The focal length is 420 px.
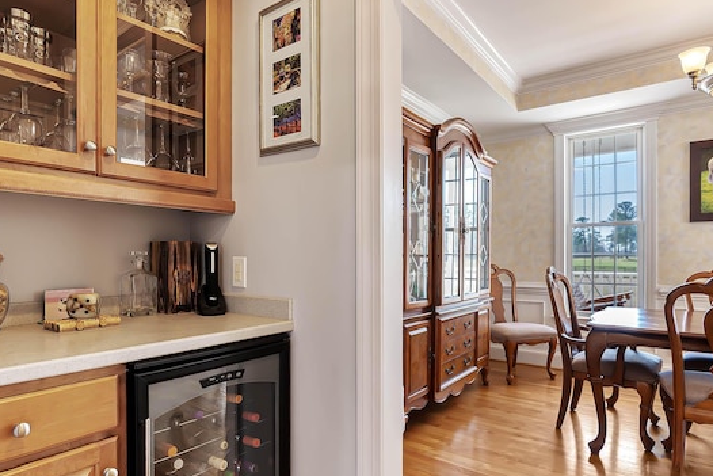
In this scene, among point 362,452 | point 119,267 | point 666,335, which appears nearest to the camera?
point 362,452

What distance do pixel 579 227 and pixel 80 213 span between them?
4.46 m

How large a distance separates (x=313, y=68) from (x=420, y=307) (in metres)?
1.72

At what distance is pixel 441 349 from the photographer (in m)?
2.87

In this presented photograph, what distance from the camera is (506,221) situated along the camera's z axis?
4.84 metres

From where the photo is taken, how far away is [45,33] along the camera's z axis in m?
1.32

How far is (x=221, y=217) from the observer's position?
1774 millimetres

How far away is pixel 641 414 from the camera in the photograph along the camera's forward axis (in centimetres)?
241

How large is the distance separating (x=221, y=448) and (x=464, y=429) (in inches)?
75.9

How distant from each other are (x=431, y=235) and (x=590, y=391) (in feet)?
7.11

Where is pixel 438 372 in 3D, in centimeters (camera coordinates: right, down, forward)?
(56, 92, 284)

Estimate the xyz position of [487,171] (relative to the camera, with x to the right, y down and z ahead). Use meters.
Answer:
(1.17, -0.59, 3.77)

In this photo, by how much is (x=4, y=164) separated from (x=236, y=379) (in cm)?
91

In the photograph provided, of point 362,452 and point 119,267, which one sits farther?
point 119,267

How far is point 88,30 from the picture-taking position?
132cm

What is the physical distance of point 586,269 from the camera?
4.41 m

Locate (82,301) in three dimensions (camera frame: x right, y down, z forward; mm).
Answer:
(-943, 220, 1422)

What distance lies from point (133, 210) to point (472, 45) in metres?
2.67

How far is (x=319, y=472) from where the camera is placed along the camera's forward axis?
1.39m

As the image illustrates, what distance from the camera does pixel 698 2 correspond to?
2.79 meters

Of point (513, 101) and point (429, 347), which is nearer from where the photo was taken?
point (429, 347)

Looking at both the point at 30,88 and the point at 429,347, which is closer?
the point at 30,88

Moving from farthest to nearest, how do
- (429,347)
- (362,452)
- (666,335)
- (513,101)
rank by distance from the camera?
(513,101) > (429,347) > (666,335) > (362,452)
